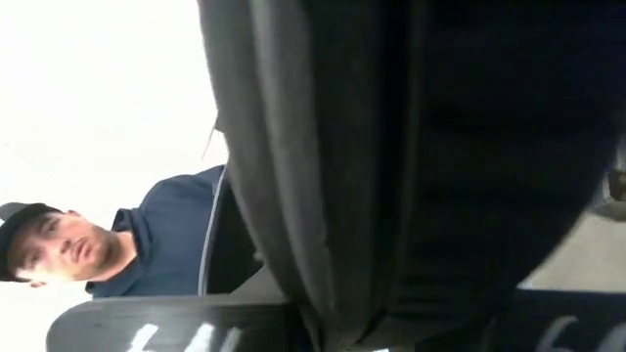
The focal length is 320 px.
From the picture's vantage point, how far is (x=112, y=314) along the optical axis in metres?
0.035

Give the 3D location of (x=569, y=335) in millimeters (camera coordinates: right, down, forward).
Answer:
(29, 19, 37)

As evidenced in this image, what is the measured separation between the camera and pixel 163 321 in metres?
0.035

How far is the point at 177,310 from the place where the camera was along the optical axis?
3.5 centimetres

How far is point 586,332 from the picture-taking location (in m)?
0.037

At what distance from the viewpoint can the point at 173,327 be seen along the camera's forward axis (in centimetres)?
3.6

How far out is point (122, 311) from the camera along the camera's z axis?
35mm

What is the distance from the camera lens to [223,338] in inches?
1.43

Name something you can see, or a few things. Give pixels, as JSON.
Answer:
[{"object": "person", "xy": [99, 245]}]

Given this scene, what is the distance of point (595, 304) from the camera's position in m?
0.037

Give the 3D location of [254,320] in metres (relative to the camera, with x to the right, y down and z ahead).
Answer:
(-0.007, 0.016, 0.035)
